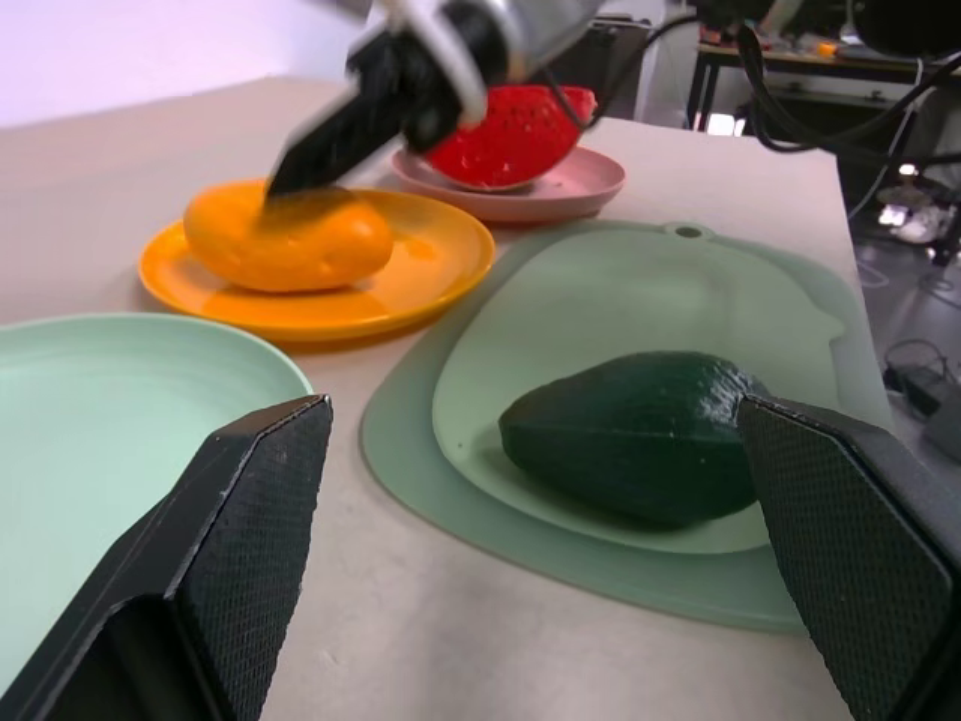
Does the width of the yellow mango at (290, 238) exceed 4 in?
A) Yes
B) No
B
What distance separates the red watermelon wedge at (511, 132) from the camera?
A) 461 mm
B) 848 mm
A
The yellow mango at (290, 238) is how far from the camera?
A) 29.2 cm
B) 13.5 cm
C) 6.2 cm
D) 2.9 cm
A
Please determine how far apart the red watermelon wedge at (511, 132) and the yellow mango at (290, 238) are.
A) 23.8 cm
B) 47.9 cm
A
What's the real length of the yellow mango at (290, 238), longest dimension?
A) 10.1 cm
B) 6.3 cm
A
